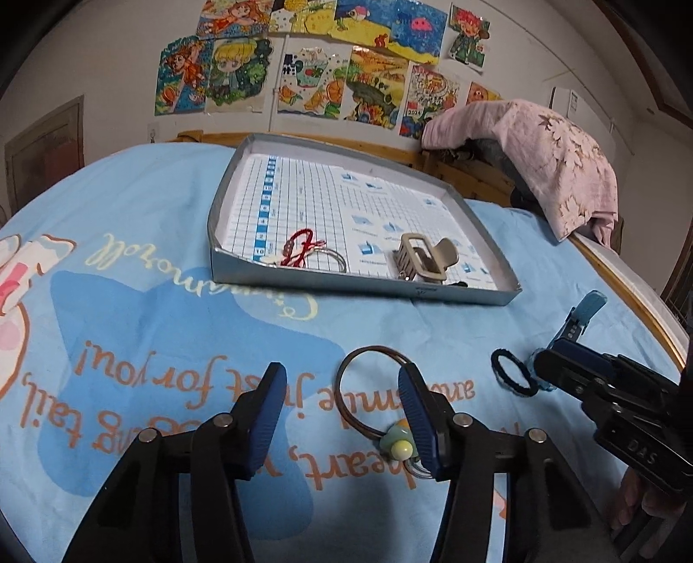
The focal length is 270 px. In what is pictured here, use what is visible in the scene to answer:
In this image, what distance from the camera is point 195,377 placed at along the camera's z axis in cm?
12.4

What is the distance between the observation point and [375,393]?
16.2cm

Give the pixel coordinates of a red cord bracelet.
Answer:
[299, 249]

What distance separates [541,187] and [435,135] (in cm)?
58.2

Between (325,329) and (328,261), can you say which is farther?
(328,261)

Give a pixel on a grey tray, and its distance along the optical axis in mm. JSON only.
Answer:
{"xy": [243, 182], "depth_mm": 275}

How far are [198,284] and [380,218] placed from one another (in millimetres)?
229

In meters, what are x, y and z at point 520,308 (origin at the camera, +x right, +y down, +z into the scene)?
(0.230, 0.009, 0.289)

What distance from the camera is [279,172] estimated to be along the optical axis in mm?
310

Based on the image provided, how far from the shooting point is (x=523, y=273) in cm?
34.2

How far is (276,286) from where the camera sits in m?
0.207

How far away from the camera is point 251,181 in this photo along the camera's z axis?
0.919ft

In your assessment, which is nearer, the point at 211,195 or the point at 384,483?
the point at 384,483

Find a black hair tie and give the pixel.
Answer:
(513, 377)

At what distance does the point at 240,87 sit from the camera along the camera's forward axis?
30.09 inches

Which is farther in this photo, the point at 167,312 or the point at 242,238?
the point at 242,238

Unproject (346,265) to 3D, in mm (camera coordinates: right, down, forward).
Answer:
(3, -34, 250)

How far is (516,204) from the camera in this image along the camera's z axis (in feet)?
2.062

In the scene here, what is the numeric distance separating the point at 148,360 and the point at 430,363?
0.191 metres

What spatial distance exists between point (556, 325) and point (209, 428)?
36.0cm

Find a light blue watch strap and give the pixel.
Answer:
(580, 317)
